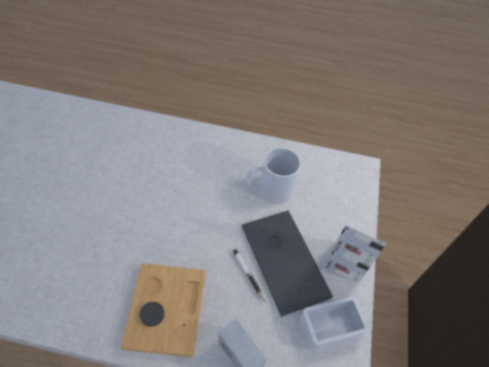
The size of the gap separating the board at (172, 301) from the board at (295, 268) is 4.3 inches.
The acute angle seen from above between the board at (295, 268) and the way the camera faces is 26°.
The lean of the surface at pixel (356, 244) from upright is 0°.
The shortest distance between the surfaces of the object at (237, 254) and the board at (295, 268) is 0.6 inches.
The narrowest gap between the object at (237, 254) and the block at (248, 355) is 3.1 inches.
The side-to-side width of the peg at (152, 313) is 1.9 inches.
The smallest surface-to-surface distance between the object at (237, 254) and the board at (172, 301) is 2.8 inches.
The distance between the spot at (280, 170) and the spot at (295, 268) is 9.6 inches.
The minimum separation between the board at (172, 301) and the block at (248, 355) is 1.6 inches.
